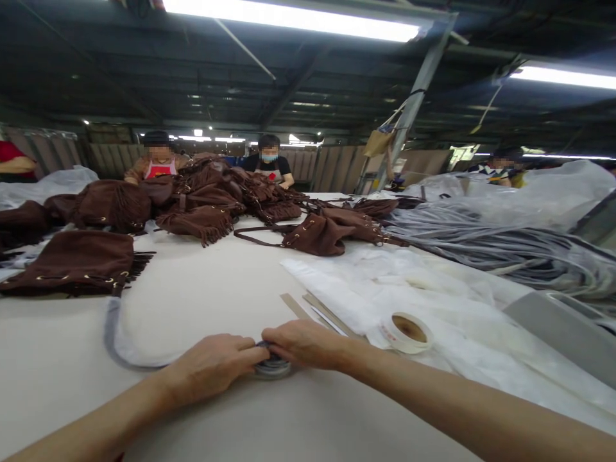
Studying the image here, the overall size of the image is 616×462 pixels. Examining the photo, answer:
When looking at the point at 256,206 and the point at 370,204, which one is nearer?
the point at 256,206

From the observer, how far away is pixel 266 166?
70.05 inches

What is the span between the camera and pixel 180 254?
56.3cm

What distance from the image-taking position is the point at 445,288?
1.813 ft

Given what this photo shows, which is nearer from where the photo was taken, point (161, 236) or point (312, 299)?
point (312, 299)

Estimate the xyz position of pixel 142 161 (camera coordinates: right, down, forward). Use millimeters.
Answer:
(-1278, -731, 1308)

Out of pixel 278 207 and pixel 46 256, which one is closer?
pixel 46 256

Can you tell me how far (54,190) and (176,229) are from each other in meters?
0.968

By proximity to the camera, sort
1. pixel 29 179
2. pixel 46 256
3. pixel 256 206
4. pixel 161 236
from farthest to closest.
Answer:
pixel 29 179 → pixel 256 206 → pixel 161 236 → pixel 46 256

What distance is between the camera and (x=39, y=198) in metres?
0.676

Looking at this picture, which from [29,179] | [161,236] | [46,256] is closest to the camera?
[46,256]

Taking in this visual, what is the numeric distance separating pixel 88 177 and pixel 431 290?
1.809 m

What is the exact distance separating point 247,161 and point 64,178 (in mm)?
1294

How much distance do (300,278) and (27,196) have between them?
137.5 cm

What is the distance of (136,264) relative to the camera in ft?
1.550

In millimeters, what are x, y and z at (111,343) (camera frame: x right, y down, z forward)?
(-295, 230, 244)

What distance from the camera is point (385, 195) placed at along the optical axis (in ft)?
4.906

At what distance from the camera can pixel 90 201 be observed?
522 mm

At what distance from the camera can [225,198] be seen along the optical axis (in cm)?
77.4

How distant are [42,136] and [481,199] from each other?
3408 mm

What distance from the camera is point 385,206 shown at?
3.799 feet

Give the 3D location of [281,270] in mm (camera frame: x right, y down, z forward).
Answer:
(-74, 146, 556)

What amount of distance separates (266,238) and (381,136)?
1.202 meters
